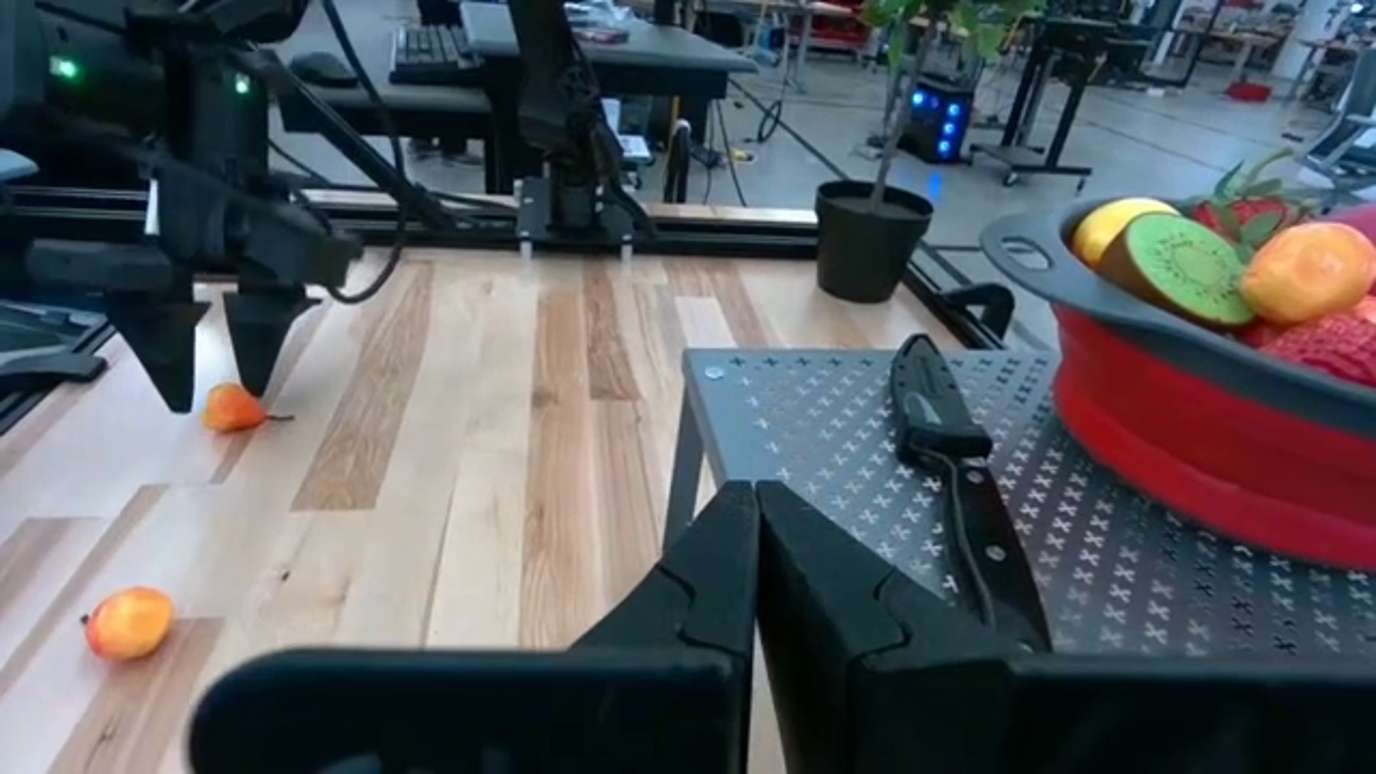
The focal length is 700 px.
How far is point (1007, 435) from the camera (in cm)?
29.5
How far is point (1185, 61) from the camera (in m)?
5.202
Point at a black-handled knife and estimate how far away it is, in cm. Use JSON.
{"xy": [942, 439], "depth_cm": 26.4}
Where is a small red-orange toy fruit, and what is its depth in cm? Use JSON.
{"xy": [125, 622], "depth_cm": 30.3}
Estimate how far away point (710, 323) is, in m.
0.659
